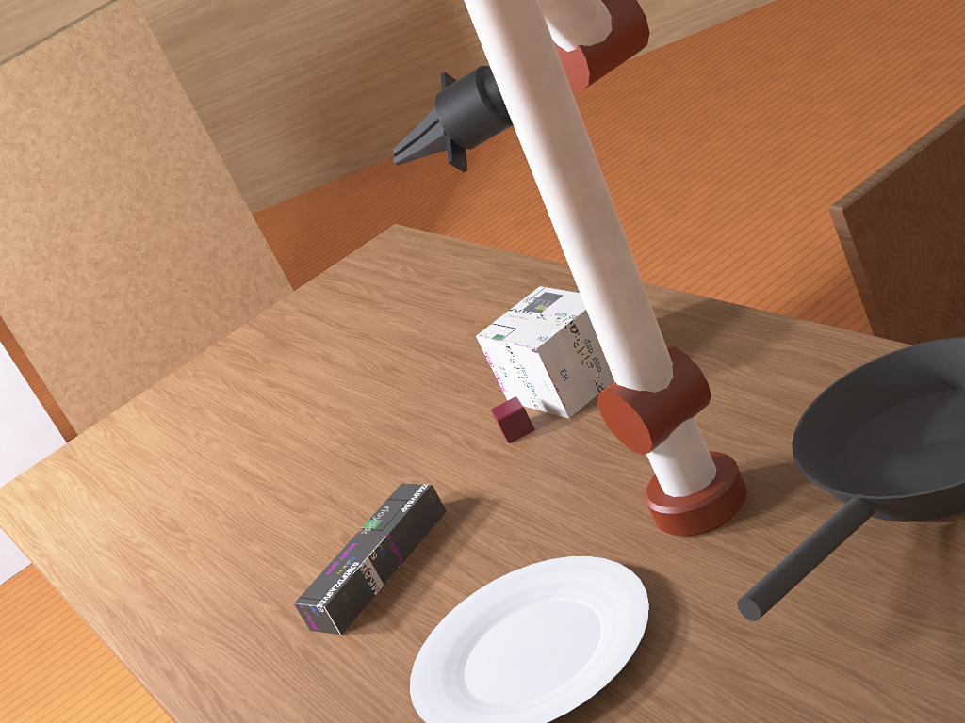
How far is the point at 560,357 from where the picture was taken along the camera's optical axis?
1703mm

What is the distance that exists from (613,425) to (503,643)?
0.738ft

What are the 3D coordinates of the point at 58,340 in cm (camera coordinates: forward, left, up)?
(329.6, 91.2, 4.6)

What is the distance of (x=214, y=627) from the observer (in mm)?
1662

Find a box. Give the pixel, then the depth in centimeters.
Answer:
(547, 353), 169.2 centimeters

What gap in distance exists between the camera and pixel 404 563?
160.9 centimetres

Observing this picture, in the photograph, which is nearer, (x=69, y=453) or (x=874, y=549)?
(x=874, y=549)

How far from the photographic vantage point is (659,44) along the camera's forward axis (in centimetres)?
480.9

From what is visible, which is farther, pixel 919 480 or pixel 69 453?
pixel 69 453

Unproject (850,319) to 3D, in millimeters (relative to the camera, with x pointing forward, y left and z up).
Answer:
(2924, -702, 80)

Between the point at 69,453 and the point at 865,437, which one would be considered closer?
the point at 865,437

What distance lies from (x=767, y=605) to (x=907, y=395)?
0.36 m

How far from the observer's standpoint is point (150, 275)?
3374 mm

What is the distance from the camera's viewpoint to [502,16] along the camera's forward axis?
1.20 m

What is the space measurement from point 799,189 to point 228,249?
130.8cm

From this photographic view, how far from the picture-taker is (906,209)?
2576 millimetres

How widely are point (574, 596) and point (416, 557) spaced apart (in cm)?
24.2

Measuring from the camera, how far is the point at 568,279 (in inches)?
80.46
